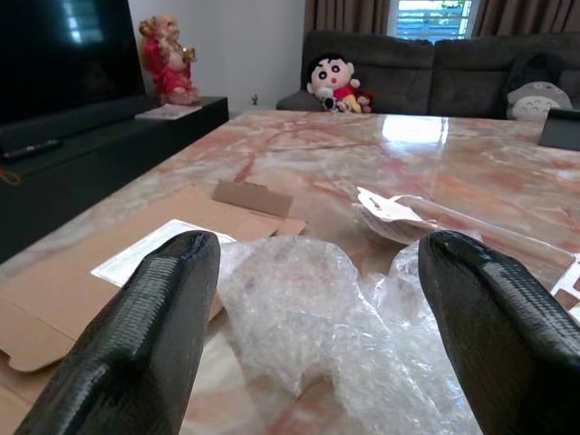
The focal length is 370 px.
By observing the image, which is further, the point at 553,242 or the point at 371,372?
the point at 553,242

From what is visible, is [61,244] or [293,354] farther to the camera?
[61,244]

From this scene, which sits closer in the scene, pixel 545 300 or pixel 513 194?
pixel 545 300

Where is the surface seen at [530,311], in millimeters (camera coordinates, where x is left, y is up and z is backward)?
(-40, -16, -62)

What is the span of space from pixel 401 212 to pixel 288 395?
182 mm

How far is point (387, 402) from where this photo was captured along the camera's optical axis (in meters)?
0.17

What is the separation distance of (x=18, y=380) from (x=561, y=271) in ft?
1.26

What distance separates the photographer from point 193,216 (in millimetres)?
367

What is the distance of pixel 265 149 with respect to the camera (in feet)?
2.03

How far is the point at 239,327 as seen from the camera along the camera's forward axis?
0.709 feet

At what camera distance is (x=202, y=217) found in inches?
14.37

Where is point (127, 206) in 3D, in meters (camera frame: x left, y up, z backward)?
(0.186, 0.013, -0.412)

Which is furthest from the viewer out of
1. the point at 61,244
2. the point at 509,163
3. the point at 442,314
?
the point at 509,163

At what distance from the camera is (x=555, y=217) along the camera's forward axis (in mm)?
399

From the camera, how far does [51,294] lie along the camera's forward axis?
0.26 meters

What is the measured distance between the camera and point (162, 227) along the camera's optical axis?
344 millimetres

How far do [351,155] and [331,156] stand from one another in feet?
0.11

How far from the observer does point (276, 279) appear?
0.21m

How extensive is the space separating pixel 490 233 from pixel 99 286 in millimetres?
349

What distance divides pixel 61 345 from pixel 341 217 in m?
0.27

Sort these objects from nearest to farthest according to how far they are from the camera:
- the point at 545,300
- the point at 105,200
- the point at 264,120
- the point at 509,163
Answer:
1. the point at 545,300
2. the point at 105,200
3. the point at 509,163
4. the point at 264,120

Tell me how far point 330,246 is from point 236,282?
6.3 centimetres

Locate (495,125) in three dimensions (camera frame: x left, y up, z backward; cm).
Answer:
(-44.1, 20.2, -80.1)
